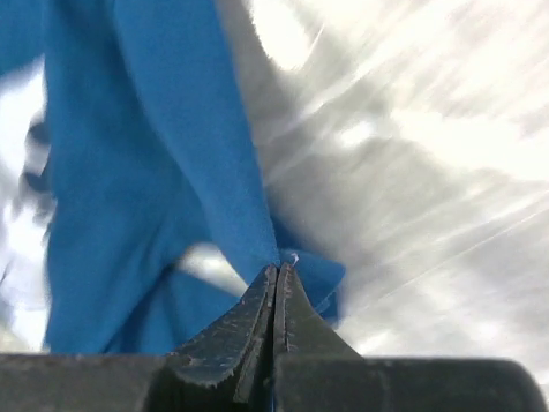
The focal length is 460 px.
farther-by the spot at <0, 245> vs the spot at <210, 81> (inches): 2
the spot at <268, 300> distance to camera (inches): 4
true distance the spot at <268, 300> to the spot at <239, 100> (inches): 6
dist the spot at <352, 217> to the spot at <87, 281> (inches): 6
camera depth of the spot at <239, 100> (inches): 9
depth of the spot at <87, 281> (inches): 11
